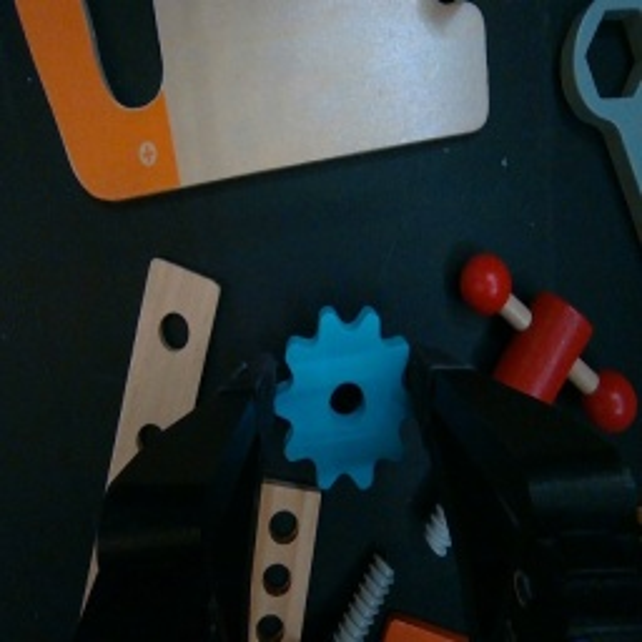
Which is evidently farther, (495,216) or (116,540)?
(495,216)

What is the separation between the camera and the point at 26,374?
166 mm

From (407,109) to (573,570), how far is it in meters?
0.132

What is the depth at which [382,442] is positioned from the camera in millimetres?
146

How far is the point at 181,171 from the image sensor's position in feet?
0.509

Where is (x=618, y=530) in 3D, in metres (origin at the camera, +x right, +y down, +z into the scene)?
(0.054, 0.029, 0.071)

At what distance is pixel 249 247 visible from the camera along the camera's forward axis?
0.549ft

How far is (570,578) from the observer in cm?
6.7

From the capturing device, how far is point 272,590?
0.600ft

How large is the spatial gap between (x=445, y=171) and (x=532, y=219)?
0.043 meters

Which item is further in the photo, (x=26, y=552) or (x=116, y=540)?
(x=26, y=552)

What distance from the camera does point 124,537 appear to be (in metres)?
0.069

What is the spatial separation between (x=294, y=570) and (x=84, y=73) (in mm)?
179

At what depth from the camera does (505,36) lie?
0.163 metres

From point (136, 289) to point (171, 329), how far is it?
0.019m

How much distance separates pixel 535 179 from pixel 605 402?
0.250ft

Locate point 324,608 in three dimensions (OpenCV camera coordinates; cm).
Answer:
(0.1, 10.4, 18.8)

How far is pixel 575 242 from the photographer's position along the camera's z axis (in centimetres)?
17.4

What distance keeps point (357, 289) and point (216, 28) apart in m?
0.095

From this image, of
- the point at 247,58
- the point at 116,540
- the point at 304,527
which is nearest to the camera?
the point at 116,540

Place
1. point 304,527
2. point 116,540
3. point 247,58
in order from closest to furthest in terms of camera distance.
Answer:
point 116,540 → point 247,58 → point 304,527

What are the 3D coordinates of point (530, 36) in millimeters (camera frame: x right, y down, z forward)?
(87, -89, 163)

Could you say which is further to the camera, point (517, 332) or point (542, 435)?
point (517, 332)
